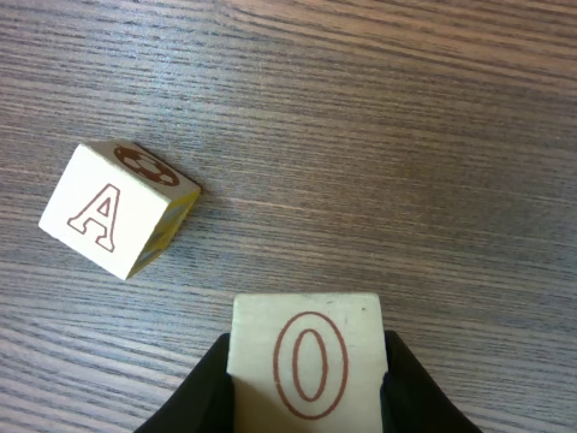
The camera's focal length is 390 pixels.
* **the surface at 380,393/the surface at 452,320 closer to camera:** The surface at 380,393.
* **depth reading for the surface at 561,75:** 4.8 inches.
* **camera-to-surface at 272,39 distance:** 5.1 inches.
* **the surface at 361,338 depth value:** 3.2 inches.
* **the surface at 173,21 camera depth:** 5.2 inches.
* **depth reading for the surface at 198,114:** 5.4 inches.
